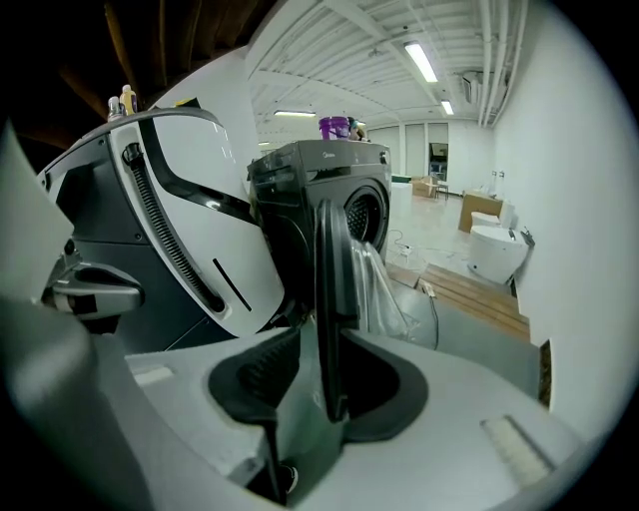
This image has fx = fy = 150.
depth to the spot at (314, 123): 139 inches.
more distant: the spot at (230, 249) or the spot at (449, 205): The spot at (449, 205).
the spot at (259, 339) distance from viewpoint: 3 inches.
